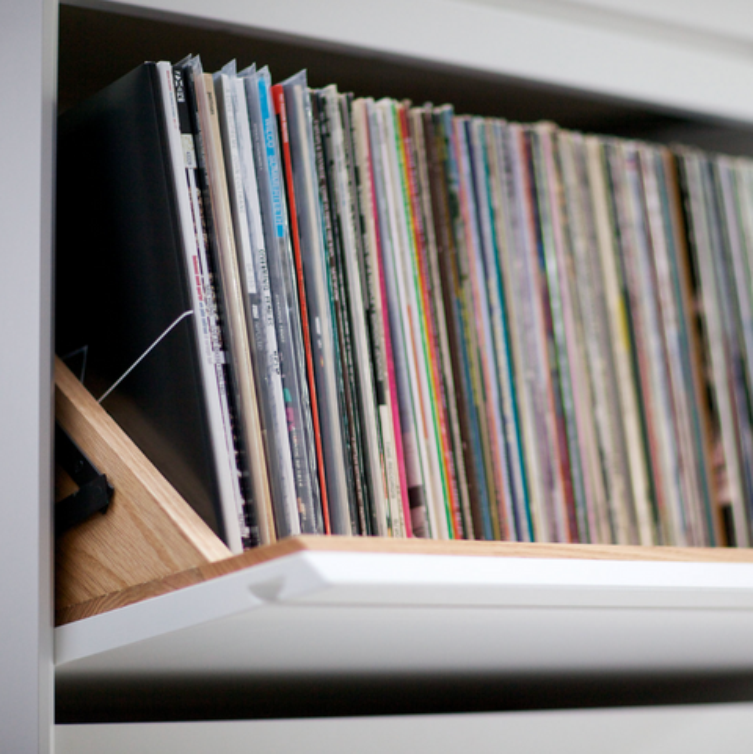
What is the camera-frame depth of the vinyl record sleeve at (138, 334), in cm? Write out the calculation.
Opposite edges: (153, 62), (225, 544)
Actual size parallel to the image plane ≈ 32.4 cm
Apparent size = √((225 − 153)² + (544 − 62)²) = 487 px
Focal length ≈ 2580 px
Distance from the camera = focal length × actual size / apparent size = 2580 × 32.4 / 487 = 171.6 cm
